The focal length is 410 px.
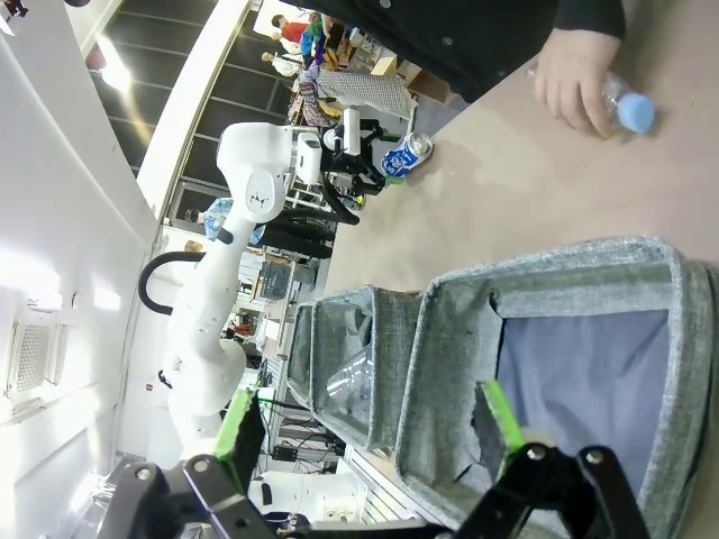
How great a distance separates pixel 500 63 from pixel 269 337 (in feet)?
7.43

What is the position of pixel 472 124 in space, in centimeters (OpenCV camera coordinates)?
(17.2, -23.6, 57.8)

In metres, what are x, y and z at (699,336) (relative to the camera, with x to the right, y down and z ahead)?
(0.186, 0.032, 0.165)

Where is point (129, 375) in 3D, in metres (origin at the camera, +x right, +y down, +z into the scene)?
(-3.385, 1.444, 5.167)

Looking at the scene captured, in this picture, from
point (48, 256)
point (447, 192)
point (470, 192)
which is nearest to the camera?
point (470, 192)

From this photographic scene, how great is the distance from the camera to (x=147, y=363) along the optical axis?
5271mm

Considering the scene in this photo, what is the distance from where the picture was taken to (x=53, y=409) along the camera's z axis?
2.66 meters

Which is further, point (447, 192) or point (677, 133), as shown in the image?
point (447, 192)

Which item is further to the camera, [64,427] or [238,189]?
[64,427]

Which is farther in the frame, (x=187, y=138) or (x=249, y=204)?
(x=187, y=138)

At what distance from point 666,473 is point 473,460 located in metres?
0.26

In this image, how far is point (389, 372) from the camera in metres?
0.49

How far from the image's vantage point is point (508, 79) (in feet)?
1.64

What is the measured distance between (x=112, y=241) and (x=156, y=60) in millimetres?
3296

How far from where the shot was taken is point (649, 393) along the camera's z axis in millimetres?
231

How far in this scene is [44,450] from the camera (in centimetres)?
243.7

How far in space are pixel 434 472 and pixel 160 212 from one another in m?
6.00

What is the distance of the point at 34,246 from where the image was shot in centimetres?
218.6

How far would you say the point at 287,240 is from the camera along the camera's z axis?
4.59m

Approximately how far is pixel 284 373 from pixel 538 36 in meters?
2.24

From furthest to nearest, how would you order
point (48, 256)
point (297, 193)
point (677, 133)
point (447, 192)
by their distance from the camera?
point (297, 193) > point (48, 256) > point (447, 192) > point (677, 133)

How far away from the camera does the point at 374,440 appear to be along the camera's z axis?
1.573 feet

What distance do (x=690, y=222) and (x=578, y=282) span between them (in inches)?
4.59
